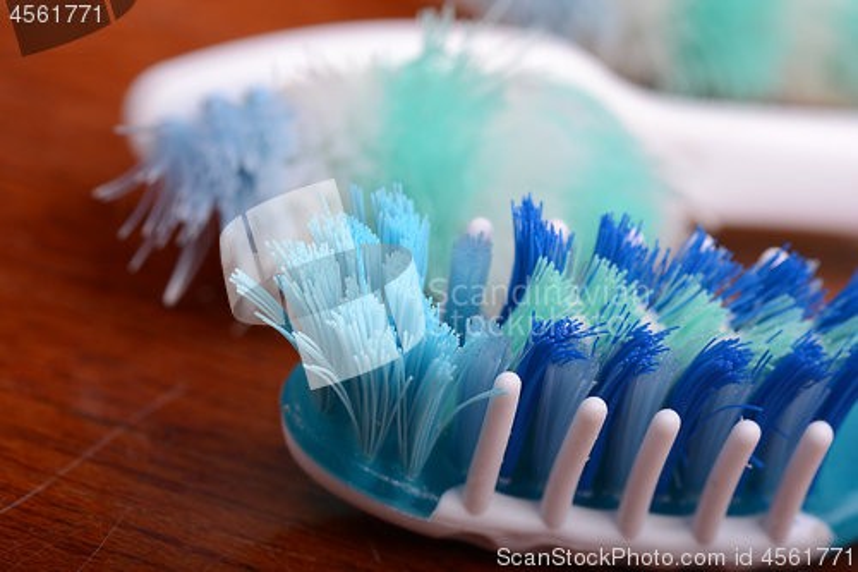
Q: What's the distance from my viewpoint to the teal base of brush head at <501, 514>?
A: ~0.049 meters
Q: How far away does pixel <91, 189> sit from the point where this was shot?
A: ~0.073 meters
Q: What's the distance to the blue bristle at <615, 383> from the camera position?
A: ~0.049 meters
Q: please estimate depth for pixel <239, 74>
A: ~0.068 meters
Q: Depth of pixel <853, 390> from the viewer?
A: ~0.051 meters
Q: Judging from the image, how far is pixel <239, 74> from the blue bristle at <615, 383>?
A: ~0.033 meters
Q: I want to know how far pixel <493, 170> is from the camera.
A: ~0.063 meters
